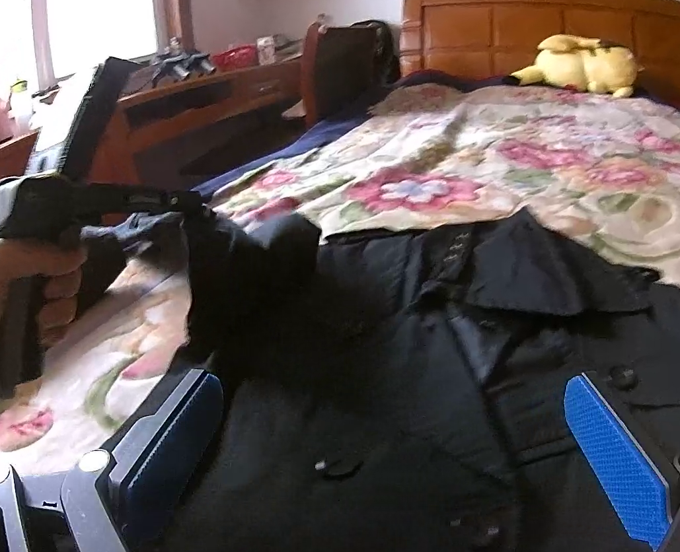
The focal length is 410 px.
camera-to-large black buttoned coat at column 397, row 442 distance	23.4 centimeters
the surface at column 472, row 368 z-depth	27.7 centimeters
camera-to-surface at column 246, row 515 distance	19.9 centimeters
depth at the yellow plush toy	106.7 centimeters
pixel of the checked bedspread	Can't see any checked bedspread
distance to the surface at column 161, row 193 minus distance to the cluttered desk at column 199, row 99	-108.8 centimeters
